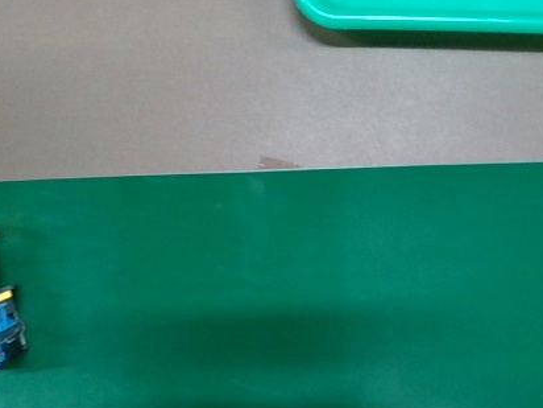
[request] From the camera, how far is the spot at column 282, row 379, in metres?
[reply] 0.28 m.
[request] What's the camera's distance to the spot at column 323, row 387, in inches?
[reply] 11 in.
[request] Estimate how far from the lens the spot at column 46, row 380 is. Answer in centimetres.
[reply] 29 cm.
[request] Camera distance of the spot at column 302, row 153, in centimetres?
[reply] 35 cm.
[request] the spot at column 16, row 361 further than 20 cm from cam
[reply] Yes.
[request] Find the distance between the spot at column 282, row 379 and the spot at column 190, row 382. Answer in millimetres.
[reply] 52 mm.
